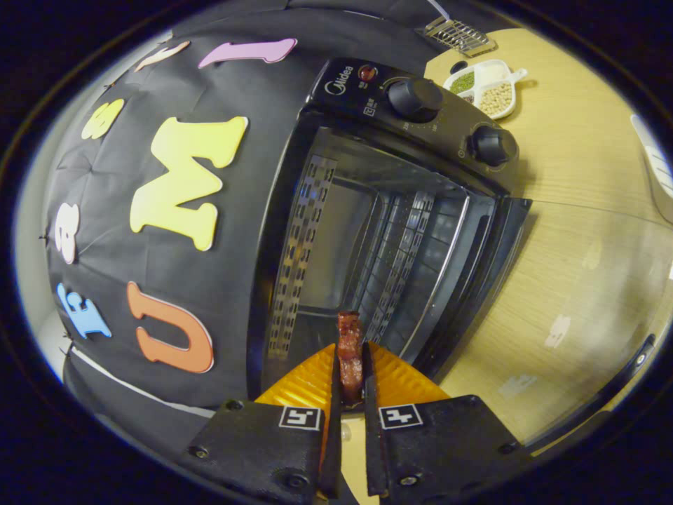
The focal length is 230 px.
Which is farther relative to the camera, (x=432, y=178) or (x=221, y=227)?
(x=221, y=227)

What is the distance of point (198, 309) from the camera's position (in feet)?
1.546

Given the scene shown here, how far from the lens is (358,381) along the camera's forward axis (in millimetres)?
93

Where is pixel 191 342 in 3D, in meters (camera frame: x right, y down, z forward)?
(-0.404, 0.278, 0.474)

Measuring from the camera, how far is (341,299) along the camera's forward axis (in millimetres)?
384

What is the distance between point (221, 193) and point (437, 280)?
18.42 inches

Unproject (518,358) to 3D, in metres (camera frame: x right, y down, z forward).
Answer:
(0.144, 0.098, 0.115)

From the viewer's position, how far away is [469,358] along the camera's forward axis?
16.6 centimetres

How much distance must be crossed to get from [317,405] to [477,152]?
19.7cm

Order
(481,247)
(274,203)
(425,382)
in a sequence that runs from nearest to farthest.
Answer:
(425,382) < (274,203) < (481,247)

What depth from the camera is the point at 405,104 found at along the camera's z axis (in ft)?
0.326

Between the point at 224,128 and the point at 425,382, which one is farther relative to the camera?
the point at 224,128

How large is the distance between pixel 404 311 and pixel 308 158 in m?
0.192

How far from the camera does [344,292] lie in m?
0.381

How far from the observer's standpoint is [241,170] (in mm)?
438

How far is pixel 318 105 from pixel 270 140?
0.408 m

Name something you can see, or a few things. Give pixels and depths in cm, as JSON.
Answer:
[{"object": "open toaster oven", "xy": [388, 231], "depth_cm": 30.6}]

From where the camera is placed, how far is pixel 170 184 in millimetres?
420
